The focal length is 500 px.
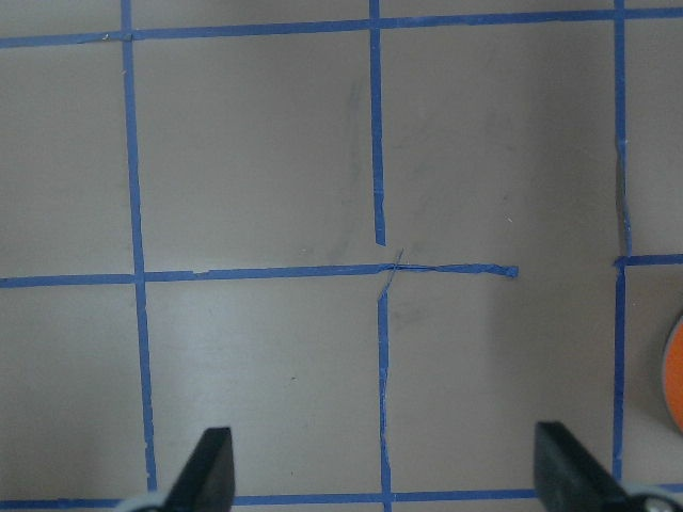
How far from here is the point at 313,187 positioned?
49.2 centimetres

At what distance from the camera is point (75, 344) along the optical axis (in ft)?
1.661

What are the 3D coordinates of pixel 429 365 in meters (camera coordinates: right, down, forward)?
(0.087, 0.108, 0.499)

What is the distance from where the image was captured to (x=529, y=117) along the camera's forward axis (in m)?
0.484

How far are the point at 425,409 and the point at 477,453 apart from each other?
0.070 metres

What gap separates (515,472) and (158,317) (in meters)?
0.395

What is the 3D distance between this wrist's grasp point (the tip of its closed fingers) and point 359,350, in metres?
0.341

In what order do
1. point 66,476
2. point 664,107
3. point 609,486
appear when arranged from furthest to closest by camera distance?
point 66,476, point 664,107, point 609,486

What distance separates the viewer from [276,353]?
1.646 feet

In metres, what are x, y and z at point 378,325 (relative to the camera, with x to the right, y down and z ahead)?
(0.036, 0.068, 0.498)

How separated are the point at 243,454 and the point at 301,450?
0.059 m

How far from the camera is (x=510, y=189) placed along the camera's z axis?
0.488m

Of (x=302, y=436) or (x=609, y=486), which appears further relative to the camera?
(x=302, y=436)

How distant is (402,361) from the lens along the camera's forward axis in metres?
0.499

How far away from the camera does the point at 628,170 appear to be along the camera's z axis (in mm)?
484

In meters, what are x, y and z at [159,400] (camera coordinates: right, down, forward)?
(-0.188, 0.146, 0.507)

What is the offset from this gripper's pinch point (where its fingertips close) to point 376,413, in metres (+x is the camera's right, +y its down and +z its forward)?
(0.022, 0.100, 0.342)

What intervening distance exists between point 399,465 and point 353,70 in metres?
0.398

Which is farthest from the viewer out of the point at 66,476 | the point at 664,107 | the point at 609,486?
the point at 66,476

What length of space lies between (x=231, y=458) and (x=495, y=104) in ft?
1.437

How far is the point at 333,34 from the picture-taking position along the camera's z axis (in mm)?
483

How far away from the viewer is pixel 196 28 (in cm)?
48.6

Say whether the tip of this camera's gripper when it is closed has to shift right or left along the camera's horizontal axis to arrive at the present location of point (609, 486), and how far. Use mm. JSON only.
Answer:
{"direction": "right", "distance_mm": 48}

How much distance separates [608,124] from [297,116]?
0.999ft

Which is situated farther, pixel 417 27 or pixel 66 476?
pixel 66 476

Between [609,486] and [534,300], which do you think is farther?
[534,300]

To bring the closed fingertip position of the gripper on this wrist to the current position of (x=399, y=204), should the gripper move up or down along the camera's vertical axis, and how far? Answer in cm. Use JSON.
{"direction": "up", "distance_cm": 11.1}
